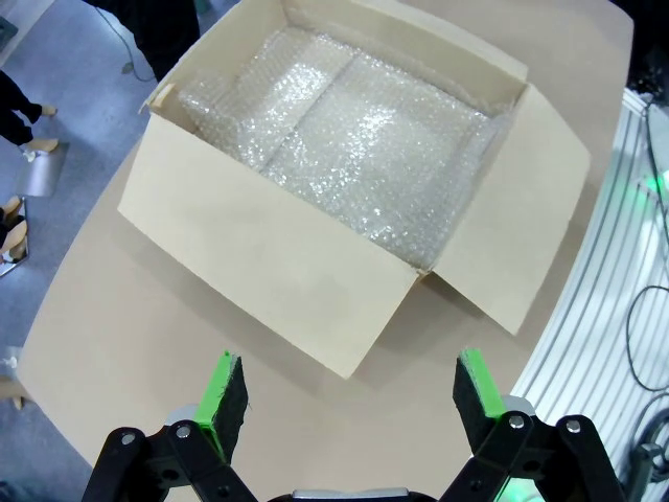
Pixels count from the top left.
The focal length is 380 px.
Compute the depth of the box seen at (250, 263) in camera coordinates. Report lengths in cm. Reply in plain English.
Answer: In this image, the depth of the box seen at (250, 263) is roughly 36.6 centimetres.
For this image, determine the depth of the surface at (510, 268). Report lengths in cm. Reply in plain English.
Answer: The distance from the camera to the surface at (510, 268) is 33.9 centimetres.
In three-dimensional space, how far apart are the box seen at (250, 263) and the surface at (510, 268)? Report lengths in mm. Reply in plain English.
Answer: Taking depth into account, the box seen at (250, 263) and the surface at (510, 268) are 254 millimetres apart.
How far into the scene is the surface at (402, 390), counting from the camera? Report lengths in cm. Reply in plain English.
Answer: Seen from the camera, the surface at (402, 390) lies at a depth of 40.5 centimetres.
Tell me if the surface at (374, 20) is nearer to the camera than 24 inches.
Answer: yes
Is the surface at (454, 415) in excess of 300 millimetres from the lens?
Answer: yes
